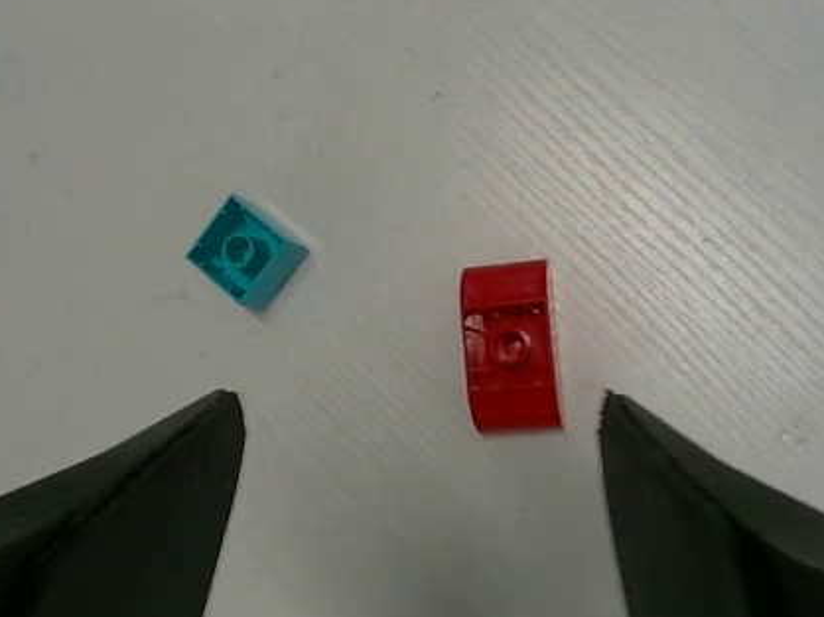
**Question:** What's the range from the camera to the small teal brick seen at <243, 251>? Use a full sentence.
**Answer:** Seen from the camera, the small teal brick seen at <243, 251> lies at a depth of 30.6 cm.

**Question:** How wide must the gripper open to fit around the small teal brick seen at <243, 251>? Use a full sentence.
**Answer:** In reality, the small teal brick seen at <243, 251> is 3.7 cm wide.

**Question:** I want to know how far the small teal brick seen at <243, 251> is from the small red plastic lego brick seen at <505, 314>. Use a full sentence.
**Answer:** The estimated distance from the small red plastic lego brick seen at <505, 314> to the small teal brick seen at <243, 251> is 10.9 cm.

**Question:** I'd like the real length of the small red plastic lego brick seen at <505, 314>, please. Use a full sentence.
**Answer:** From one end to the other, the small red plastic lego brick seen at <505, 314> is roughly 5.9 cm.

**Question:** How wide does the hand have to open to take the small red plastic lego brick seen at <505, 314>? Use a full sentence.
**Answer:** The real width of the small red plastic lego brick seen at <505, 314> is roughly 3.1 cm.

**Question:** Depth of the small red plastic lego brick seen at <505, 314> from the viewer? Use a full sentence.
**Answer:** The picture puts the small red plastic lego brick seen at <505, 314> at a depth of 27.9 cm.

